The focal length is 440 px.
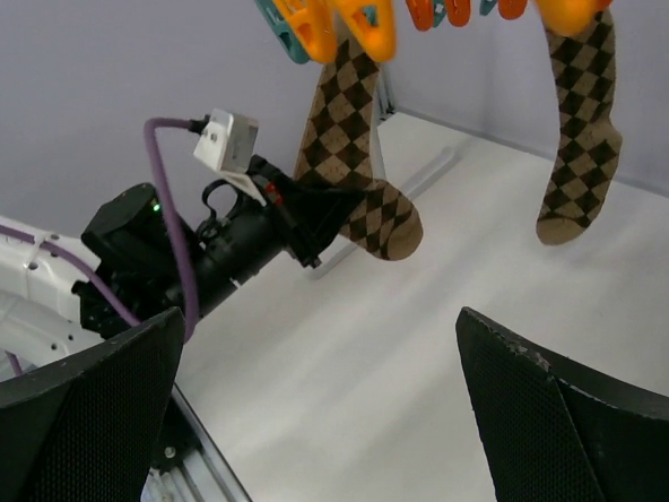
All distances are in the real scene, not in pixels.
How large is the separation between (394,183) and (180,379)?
49.9 cm

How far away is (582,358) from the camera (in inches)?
20.56

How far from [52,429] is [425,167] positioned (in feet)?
2.595

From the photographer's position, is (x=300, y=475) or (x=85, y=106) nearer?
(x=300, y=475)

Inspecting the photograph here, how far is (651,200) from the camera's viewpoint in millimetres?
659

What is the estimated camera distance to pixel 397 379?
56.3 centimetres

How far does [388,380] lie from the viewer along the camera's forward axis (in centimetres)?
56.5

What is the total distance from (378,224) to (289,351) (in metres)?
0.263

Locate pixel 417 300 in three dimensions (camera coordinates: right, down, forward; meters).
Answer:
(0.120, 0.071, 0.641)

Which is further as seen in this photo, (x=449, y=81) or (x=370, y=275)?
(x=449, y=81)

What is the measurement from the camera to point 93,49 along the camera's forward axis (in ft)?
2.104

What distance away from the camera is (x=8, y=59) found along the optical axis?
58.6cm

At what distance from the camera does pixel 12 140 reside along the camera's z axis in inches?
24.74

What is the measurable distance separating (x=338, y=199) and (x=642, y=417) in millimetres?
364

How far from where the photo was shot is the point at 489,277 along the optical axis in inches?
25.05

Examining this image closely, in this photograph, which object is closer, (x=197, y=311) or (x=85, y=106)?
(x=197, y=311)

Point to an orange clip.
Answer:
(347, 9)

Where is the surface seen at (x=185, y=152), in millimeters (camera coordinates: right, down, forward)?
(-271, -180, 803)
